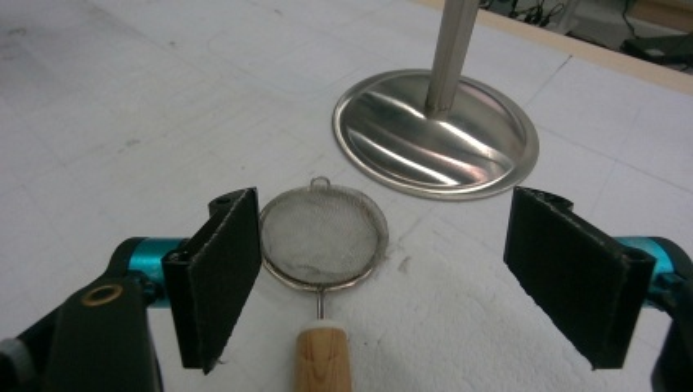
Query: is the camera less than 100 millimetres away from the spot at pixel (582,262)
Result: yes
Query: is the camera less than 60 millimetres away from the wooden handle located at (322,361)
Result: no
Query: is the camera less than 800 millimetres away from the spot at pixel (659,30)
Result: no
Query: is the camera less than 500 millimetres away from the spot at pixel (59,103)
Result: yes
